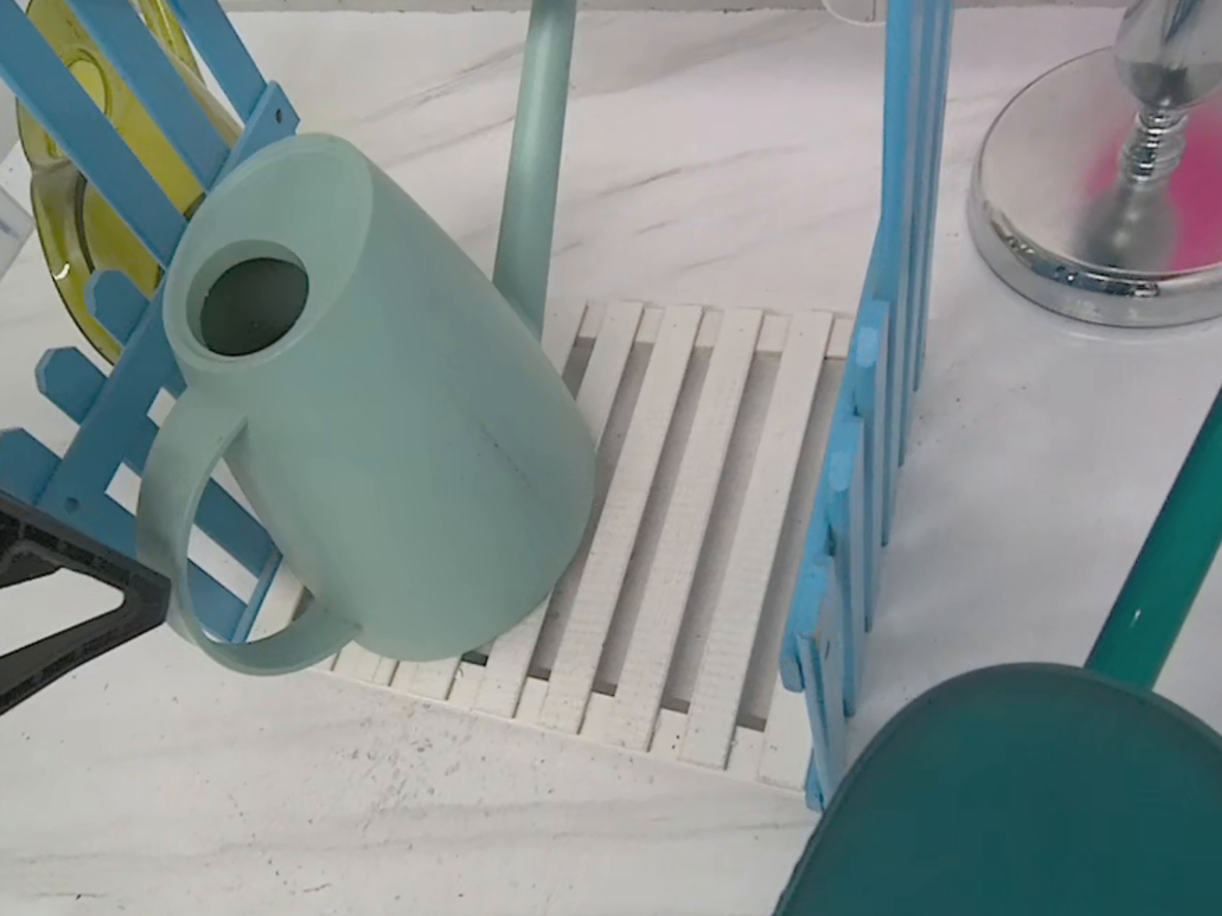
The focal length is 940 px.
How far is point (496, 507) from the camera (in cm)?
36.5
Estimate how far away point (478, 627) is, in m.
0.402
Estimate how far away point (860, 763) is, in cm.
19.5
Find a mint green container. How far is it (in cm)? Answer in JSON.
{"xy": [376, 397], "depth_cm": 31.2}
